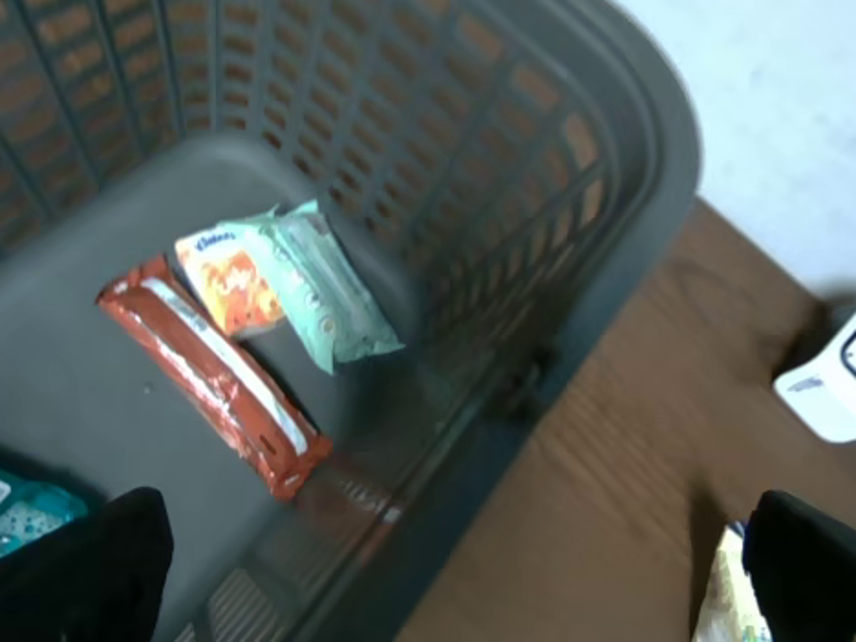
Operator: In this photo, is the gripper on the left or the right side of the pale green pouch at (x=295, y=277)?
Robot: Right.
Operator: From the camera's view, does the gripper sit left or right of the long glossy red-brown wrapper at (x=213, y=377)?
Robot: Right.
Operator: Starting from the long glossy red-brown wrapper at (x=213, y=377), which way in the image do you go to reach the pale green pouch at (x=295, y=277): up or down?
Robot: Up.
